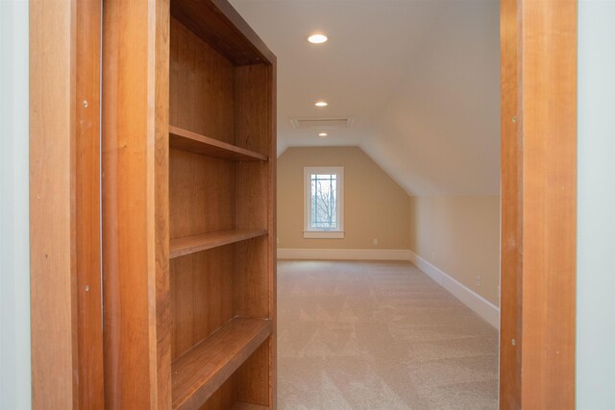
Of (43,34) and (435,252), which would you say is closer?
(43,34)

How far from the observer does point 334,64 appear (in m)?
3.07

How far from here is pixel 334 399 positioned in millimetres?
2320

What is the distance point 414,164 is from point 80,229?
4.88 meters

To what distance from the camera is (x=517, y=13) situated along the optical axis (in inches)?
36.0

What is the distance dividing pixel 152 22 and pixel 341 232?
689cm

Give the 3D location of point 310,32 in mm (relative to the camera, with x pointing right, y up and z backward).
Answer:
(22, 1117, -2475)

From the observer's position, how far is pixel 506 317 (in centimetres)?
97

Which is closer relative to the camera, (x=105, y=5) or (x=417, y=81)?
(x=105, y=5)

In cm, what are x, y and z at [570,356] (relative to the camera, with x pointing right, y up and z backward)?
(60, -35, -88)

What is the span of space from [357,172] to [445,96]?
4752 millimetres

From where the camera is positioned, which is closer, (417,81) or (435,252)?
(417,81)

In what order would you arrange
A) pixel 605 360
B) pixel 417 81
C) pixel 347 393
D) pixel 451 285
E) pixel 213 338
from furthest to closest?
pixel 451 285 → pixel 417 81 → pixel 347 393 → pixel 213 338 → pixel 605 360

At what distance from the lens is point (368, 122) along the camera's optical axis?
17.2 ft

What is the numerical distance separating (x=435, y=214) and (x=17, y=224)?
18.1ft

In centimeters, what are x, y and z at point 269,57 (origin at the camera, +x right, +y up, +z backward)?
(-19, 76, -196)

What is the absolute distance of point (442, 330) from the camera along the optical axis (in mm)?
3545

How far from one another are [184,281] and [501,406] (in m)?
1.21

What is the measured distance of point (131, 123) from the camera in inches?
39.6

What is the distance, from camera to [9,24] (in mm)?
920

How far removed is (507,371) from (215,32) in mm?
1602

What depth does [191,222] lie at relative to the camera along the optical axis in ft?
5.46

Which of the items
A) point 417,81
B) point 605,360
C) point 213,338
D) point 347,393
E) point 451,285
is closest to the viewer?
point 605,360
